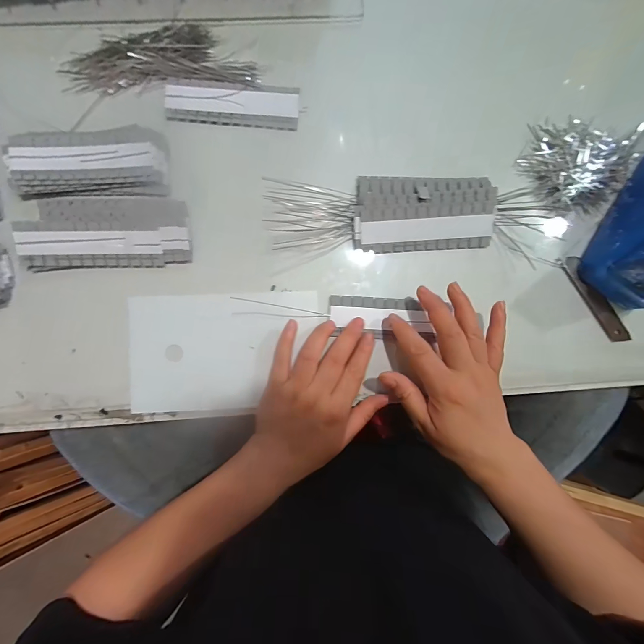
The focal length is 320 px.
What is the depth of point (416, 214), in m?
0.297
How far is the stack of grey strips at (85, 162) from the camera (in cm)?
29.7
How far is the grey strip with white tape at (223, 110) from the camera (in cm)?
30.8
